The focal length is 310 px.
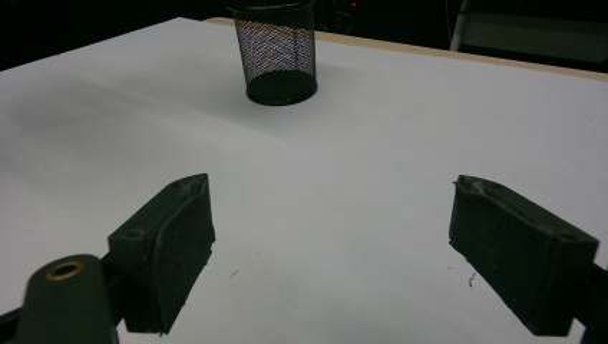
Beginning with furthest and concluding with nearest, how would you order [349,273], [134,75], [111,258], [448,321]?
[134,75] → [349,273] → [448,321] → [111,258]

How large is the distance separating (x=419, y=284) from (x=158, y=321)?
0.145 m

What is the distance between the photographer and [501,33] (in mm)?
1309

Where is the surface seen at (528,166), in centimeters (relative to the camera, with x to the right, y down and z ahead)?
(17.3, -0.3, 23.9)

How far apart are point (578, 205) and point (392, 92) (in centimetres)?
19.6

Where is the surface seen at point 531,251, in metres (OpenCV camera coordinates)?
(0.049, 0.017, 0.067)

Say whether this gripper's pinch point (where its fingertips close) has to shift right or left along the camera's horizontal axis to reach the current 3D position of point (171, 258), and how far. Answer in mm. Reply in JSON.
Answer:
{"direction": "left", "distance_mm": 38}

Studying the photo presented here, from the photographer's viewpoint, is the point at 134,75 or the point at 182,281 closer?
the point at 182,281

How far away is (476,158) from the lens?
0.250 meters

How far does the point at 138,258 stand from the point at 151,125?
11.65 inches

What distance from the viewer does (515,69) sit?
0.369 meters

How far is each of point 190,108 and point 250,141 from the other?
0.105 metres

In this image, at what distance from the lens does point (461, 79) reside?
356 mm

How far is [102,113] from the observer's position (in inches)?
13.71

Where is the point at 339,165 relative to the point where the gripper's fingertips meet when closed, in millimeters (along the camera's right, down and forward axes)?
(20, -11, 141)

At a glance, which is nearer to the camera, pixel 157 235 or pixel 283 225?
pixel 157 235

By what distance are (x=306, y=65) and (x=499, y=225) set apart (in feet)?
0.913

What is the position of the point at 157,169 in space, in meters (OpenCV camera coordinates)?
(-0.125, -0.001, 0.264)

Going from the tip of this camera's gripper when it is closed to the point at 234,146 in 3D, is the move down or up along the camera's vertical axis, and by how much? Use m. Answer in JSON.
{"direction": "up", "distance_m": 0.029}

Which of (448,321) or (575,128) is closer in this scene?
(448,321)

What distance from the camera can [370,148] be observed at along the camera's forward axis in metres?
0.269

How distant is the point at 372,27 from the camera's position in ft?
6.464

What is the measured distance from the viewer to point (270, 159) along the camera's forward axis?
0.869 feet

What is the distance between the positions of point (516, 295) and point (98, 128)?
37.2cm

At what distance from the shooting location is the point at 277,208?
22.2cm

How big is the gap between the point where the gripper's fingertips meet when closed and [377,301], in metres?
0.088

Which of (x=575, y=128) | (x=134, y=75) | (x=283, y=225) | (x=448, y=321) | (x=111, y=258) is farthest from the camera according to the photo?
(x=134, y=75)
